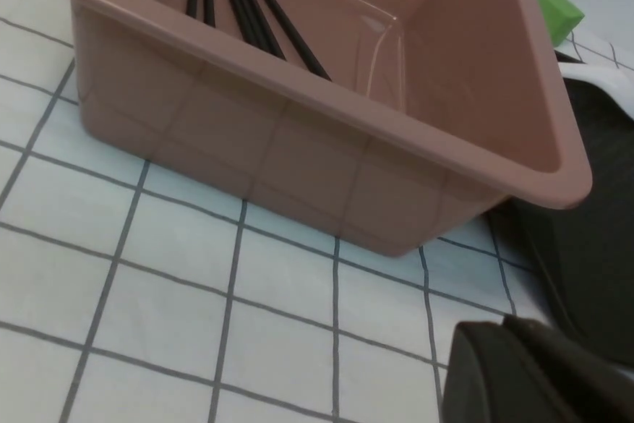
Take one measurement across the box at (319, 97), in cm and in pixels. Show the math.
Physical size: about 21.4 cm
Endpoints: (79, 97), (568, 97)
Apparent size = 568 - 79 = 489 px
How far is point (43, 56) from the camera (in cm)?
31.6
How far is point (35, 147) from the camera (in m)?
0.277
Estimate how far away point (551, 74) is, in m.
0.304
